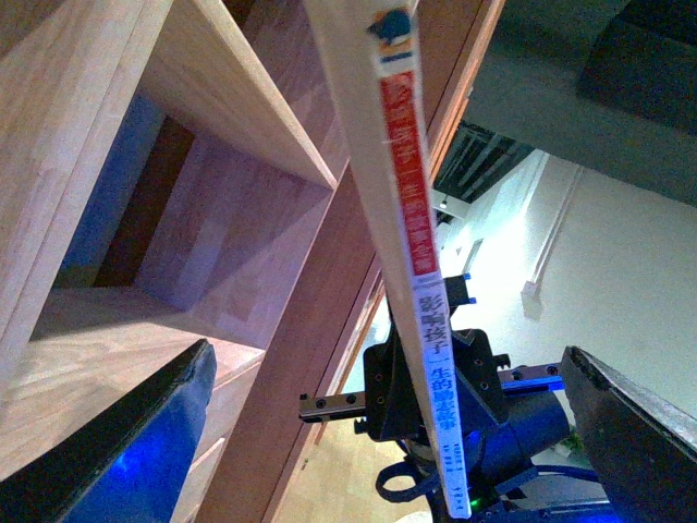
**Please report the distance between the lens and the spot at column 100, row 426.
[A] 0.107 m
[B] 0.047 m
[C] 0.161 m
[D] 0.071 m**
D

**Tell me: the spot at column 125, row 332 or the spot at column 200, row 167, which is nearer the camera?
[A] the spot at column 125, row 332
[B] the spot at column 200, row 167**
A

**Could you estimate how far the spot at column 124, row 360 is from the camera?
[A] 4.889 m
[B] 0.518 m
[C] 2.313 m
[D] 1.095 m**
B

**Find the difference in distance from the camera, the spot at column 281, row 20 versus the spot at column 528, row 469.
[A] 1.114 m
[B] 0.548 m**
B

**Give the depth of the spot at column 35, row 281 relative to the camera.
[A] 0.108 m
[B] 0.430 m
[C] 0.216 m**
C

